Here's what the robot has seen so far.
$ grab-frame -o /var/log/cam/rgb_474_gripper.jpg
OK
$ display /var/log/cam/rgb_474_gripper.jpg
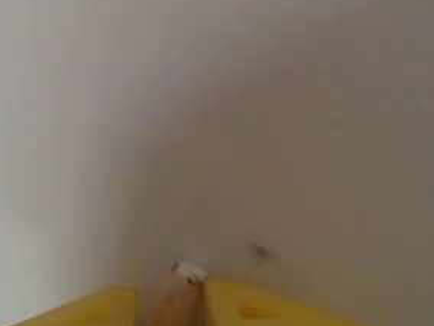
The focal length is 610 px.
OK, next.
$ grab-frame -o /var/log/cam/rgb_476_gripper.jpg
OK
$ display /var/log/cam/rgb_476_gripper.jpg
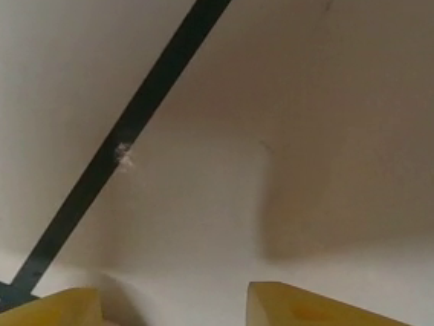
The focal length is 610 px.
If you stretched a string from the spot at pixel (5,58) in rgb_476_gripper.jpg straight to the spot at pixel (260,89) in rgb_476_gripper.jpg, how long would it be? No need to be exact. 4 centimetres
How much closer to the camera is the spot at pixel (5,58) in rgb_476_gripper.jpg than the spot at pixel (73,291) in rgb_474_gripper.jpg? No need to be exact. 2 centimetres
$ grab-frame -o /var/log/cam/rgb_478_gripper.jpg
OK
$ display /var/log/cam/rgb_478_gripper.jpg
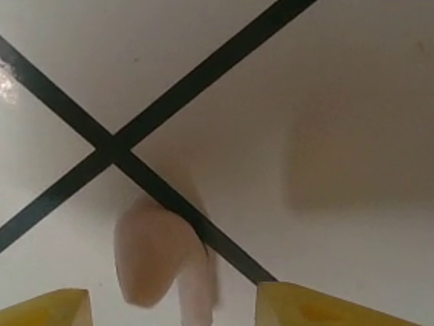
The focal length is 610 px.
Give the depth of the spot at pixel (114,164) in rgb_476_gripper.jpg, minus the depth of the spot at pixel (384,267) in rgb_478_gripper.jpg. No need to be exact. -3 centimetres
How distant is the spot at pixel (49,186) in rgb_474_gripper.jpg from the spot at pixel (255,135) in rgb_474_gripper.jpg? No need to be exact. 4 centimetres
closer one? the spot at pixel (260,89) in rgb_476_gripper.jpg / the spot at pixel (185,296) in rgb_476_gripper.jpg the spot at pixel (260,89) in rgb_476_gripper.jpg
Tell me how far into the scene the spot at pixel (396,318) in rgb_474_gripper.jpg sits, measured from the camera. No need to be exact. 10 centimetres
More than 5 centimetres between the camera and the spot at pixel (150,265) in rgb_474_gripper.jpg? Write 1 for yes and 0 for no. 1
